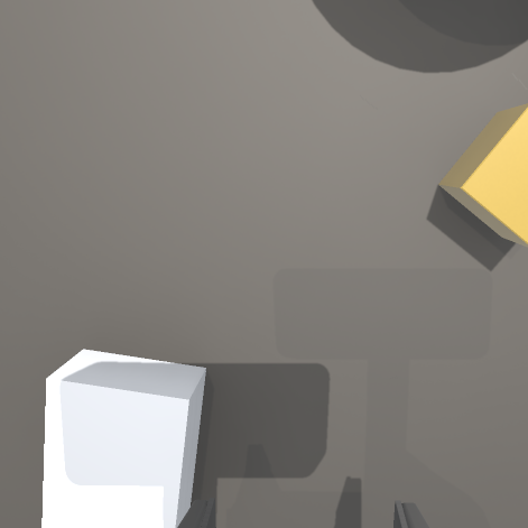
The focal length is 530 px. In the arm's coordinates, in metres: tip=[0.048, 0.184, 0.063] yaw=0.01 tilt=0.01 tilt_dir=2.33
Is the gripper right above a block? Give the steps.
Block: at (120, 450)
Going straight down, the gripper lands at: (307, 412)
Offset right in the picture ≈ -0.062 m
Offset up in the picture ≈ -0.002 m
Picture right, in the arm's axes = (cos(yaw), sin(yaw)) = (cos(0.01), sin(0.01)) = (1.000, 0.010)
Picture up, in the arm's axes = (-sin(yaw), cos(yaw)) = (-0.010, 1.000)
Move = offset right · picture right + offset up · picture up = -0.062 · (1.000, 0.010) + (-0.002) · (-0.010, 1.000) = (-0.062, -0.003) m
Goal = tip + move = (0.048, 0.184) + (-0.062, -0.003) = (-0.014, 0.181) m
Distance to move = √((-0.062)² + (-0.003)²) = 0.062 m
Lined up (within 0.02 m)? 0.062 ≥ 0.02, so no
